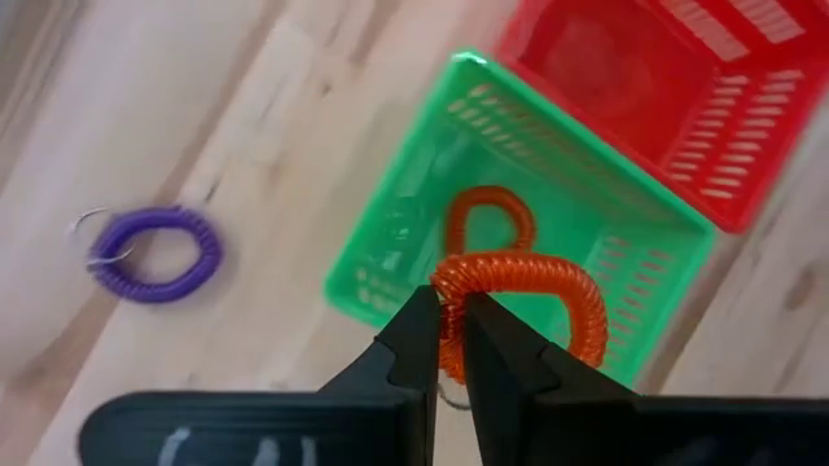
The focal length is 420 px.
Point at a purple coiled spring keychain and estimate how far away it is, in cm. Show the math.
Pixel: (176, 218)
Edge pixels: (152, 207), (157, 302)
Size in pixels = √((157 - 152)² + (302 - 207)²) = 95 px
Actual size ≈ 4.3 cm
Distance from the camera = focal length · actual size / size in pixels = 420 · 4.3 / 95 = 19.0 cm
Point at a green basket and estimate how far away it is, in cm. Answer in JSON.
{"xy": [494, 136], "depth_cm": 21.2}
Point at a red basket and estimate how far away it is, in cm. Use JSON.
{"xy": [689, 77], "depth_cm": 24.4}
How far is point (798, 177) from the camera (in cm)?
27.7
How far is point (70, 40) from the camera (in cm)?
17.3
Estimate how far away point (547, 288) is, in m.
0.103
